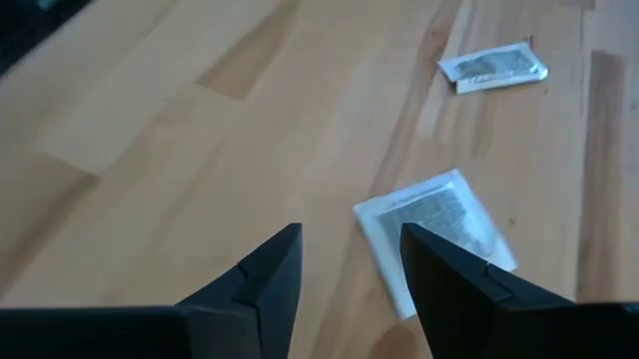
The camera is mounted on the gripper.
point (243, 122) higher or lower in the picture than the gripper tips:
Higher.
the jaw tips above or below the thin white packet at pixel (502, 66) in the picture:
Below.
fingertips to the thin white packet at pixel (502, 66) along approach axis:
11.4 cm.
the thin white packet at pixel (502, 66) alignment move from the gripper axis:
9.8 cm right and 5.3 cm up.
